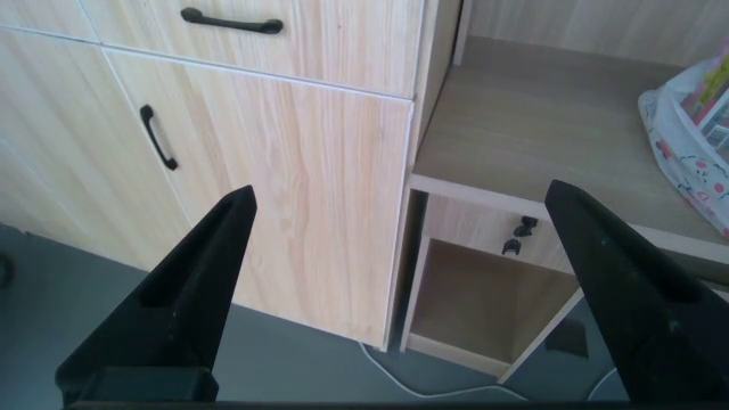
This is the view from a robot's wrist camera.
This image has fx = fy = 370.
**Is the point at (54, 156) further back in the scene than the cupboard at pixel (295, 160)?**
yes

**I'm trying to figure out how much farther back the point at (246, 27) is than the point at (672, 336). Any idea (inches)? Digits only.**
12.8

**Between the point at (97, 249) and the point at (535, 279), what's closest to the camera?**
point at (535, 279)

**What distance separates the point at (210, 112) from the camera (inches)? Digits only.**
20.5

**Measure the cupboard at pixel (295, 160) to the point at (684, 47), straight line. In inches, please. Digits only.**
28.0

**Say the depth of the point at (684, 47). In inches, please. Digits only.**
25.9

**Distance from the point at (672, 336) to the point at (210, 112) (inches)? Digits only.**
21.8

